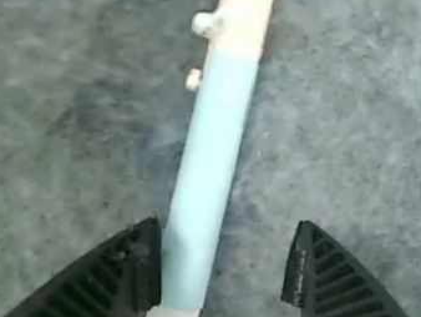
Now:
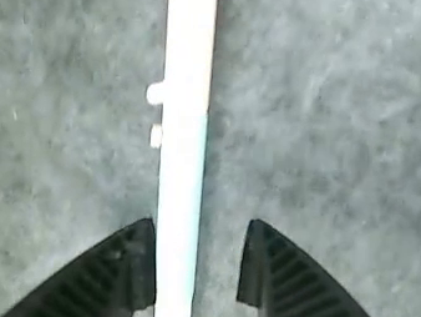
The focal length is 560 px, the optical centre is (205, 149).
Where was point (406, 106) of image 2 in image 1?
out of view
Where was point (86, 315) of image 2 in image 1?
on the gripper
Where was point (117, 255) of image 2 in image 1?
on the gripper
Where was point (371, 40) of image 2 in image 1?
out of view
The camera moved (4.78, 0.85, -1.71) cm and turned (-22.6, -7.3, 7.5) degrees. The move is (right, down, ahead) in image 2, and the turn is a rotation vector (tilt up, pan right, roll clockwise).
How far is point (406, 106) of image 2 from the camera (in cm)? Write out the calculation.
Match in image 1: out of view, so can't triangulate
Depth by eye ≈ 15.8 cm
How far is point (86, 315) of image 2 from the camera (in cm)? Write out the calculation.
Match in image 1: it moves with the camera, so can't triangulate
Depth by eye ≈ 9.9 cm
